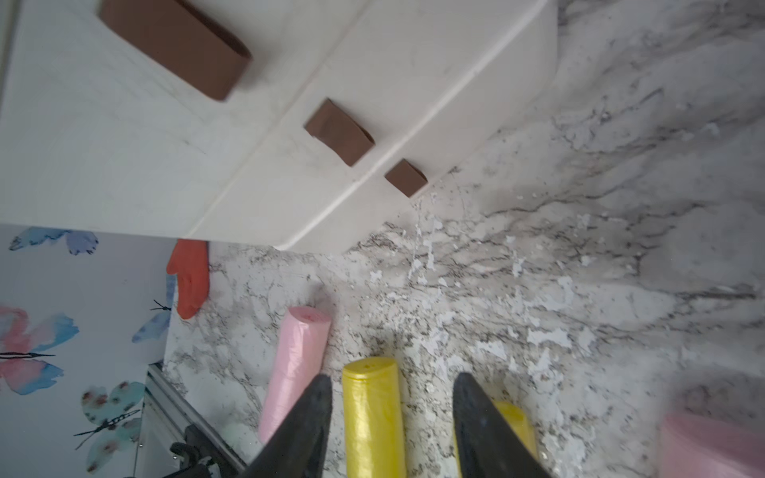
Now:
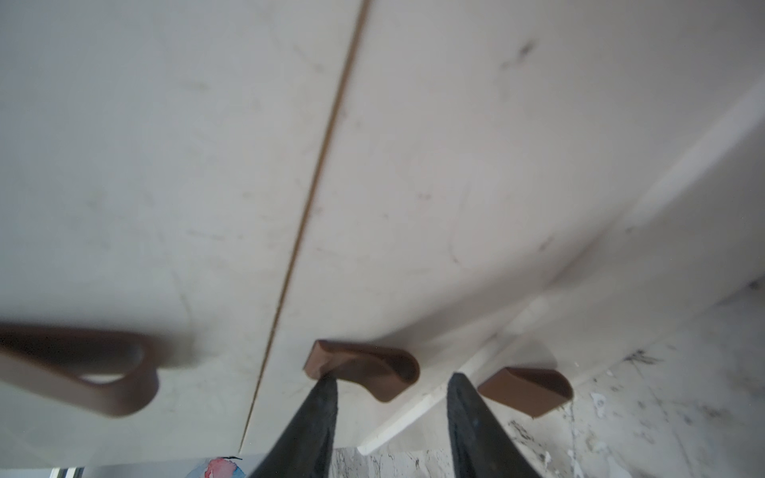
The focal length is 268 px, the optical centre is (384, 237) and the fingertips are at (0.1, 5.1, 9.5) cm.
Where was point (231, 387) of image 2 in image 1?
[254, 124]
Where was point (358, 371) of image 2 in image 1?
[340, 132]
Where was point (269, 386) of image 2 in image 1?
[277, 136]
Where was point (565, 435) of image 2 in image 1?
[415, 217]
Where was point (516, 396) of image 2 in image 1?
[402, 180]
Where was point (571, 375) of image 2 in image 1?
[425, 178]
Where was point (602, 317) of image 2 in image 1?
[449, 132]
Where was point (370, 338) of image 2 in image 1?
[355, 109]
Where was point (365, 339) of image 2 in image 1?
[352, 109]
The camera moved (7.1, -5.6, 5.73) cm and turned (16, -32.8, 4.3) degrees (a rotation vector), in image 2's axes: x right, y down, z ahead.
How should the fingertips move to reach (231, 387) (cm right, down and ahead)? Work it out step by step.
In image 1: (254, 124)
Lens distortion: small
Without the rotation = (254, 124) rotated by (-16, 32.8, -4.3) degrees = (416, 216)
Shift in x = 416 - 231 = 185 px
Pixels from centre = 416 - 384 = 32 px
Depth = (focal length * move right - pixels from centre * move ahead) / shift = (268 * 7.1 - 32 * 5.73) / 185 = (1902.8 - 183.36) / 185 = 1719.44 / 185 = 9.3 cm
Right of the camera: about -5.3 cm
Down from the camera: about 4.9 cm
From the fingertips = (right, down, depth) - fingertips = (-5.3, 4.9, 9.3) - (0.1, 5.1, 9.5) = (-5.4, -0.2, -0.2) cm
Between the fingers? no
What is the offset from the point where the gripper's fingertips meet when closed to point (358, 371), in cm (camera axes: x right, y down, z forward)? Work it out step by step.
In image 1: (340, 132)
Lens distortion: small, but non-square pixels can throw off triangulation
Estimated depth: about 9.1 cm
Right of the camera: about -0.9 cm
Down from the camera: about 4.3 cm
From the fingertips = (right, down, depth) - fingertips = (-0.9, 4.3, 9.1) - (0.1, 5.1, 9.5) = (-1.0, -0.8, -0.4) cm
Between the fingers? yes
